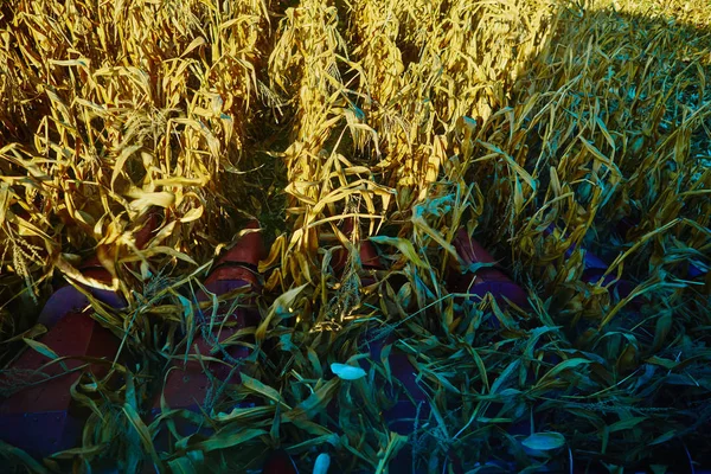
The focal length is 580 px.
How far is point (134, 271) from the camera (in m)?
2.412
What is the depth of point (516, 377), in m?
2.199
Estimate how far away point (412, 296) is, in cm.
244.8
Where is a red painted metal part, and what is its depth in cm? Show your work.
Location: (192, 373)
Edges: (164, 449), (256, 226)
Size in pixels = √((256 − 164)² + (449 − 226)²) = 241 px
Real size ≈ 95.0 cm
Distance from the camera = focal length × real size / size in pixels = 580 × 95.0 / 241 = 228.6 cm
